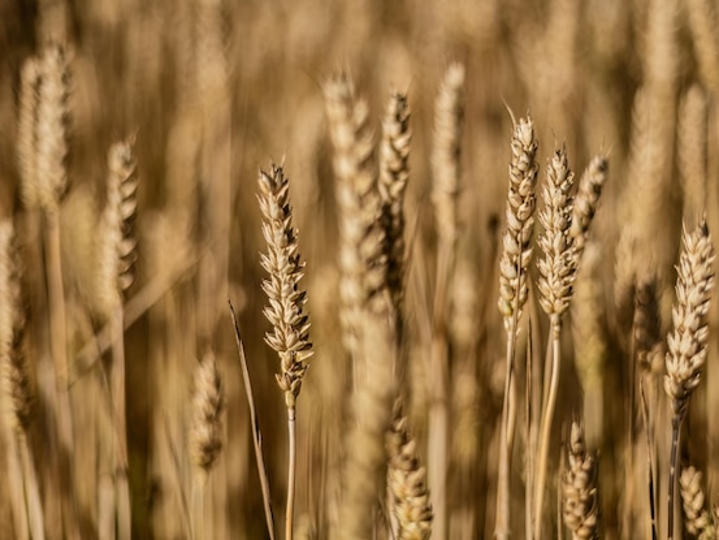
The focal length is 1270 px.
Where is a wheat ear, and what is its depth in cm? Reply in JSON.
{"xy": [356, 210], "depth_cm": 37.6}
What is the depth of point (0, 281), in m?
0.488
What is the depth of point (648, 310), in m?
0.466
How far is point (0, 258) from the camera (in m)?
0.492
